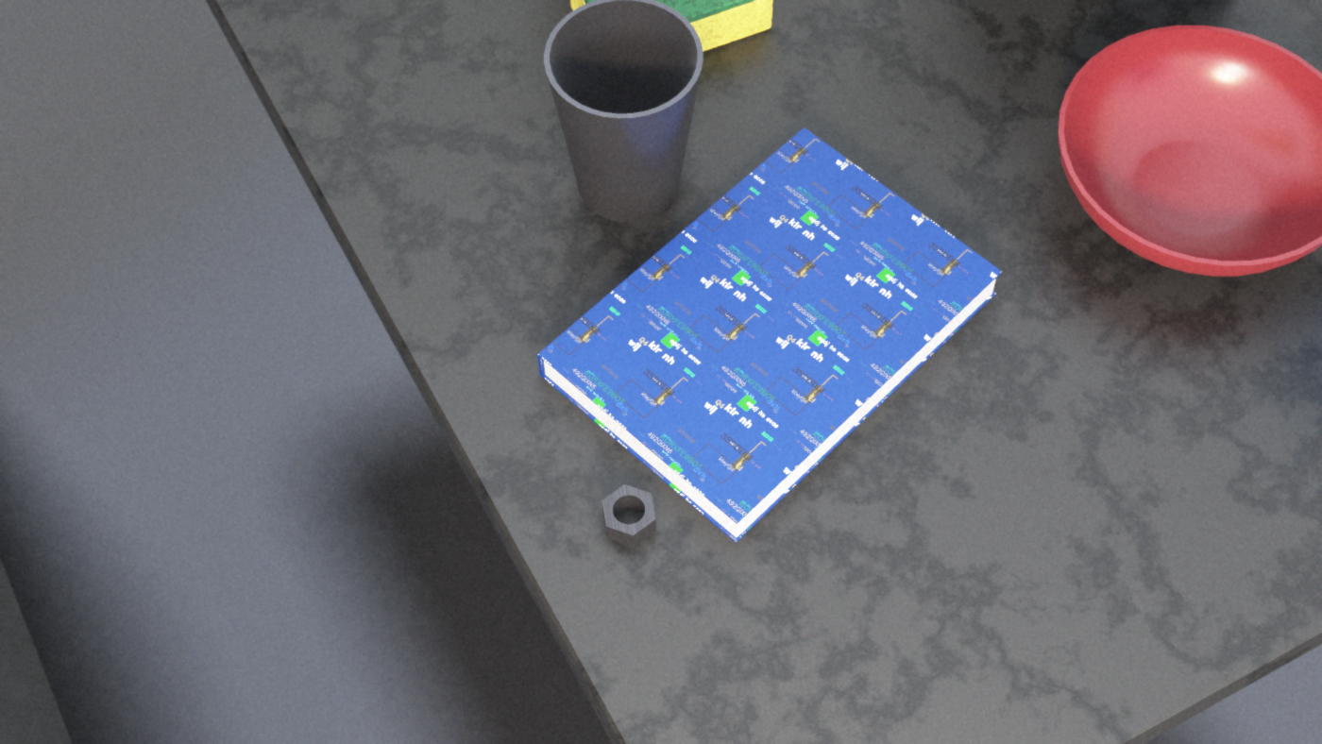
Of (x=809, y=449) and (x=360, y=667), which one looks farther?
(x=360, y=667)

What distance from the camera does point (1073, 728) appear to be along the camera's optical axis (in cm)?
88.2

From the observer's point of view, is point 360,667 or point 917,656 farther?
point 360,667

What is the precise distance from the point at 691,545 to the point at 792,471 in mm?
64

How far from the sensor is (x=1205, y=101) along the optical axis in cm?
106.7

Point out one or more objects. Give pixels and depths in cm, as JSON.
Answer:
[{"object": "book", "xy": [768, 330], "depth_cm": 97.6}, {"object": "cup", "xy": [625, 77], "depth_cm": 102.7}]

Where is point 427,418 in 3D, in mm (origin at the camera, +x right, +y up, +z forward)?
(-238, -48, 1863)

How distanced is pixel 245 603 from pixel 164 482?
163 mm

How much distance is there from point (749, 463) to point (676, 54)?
0.758 feet

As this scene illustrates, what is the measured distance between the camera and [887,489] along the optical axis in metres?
0.950

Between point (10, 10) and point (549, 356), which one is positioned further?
point (10, 10)

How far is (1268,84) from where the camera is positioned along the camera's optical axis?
105.4 centimetres

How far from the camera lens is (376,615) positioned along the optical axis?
1751 millimetres

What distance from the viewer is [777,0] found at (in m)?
1.126

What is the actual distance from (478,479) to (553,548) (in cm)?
5.7

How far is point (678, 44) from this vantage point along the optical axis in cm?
98.9

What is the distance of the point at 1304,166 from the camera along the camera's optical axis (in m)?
1.038

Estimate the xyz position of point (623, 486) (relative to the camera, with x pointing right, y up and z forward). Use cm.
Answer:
(-1.9, -5.9, 93.7)
